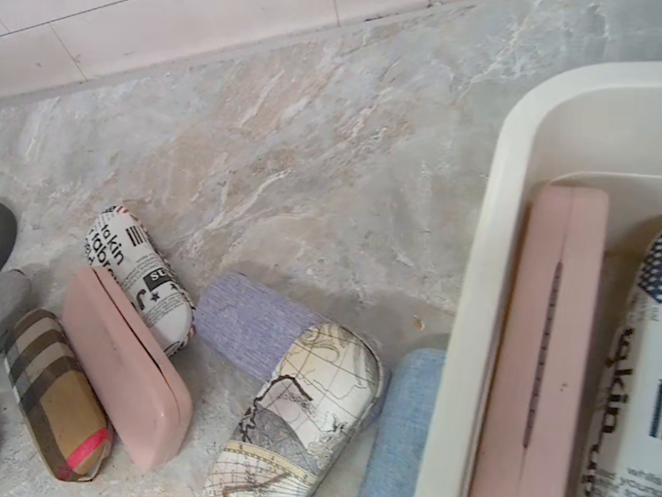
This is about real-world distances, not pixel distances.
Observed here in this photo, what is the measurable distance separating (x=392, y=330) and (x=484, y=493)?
19.5 cm

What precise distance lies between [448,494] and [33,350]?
370 millimetres

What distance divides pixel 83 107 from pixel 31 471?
1.311 feet

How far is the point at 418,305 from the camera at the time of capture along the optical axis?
415mm

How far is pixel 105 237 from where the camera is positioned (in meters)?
0.453

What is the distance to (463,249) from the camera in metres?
0.430

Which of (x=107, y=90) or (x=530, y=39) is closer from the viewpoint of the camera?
(x=530, y=39)

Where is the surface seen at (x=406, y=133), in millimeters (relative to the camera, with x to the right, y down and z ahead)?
(60, -95, 490)

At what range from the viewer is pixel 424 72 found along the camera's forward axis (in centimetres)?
51.8

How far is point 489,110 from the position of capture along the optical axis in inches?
19.10

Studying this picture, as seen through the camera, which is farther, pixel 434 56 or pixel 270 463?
pixel 434 56

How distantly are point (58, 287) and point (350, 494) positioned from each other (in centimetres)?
33.6

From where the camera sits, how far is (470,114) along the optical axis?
1.597 ft

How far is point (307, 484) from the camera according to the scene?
32.1 centimetres

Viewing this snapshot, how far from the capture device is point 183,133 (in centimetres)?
54.3

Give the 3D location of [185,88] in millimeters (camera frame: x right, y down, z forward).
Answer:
(-169, -170, 573)

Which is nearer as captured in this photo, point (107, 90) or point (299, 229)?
point (299, 229)

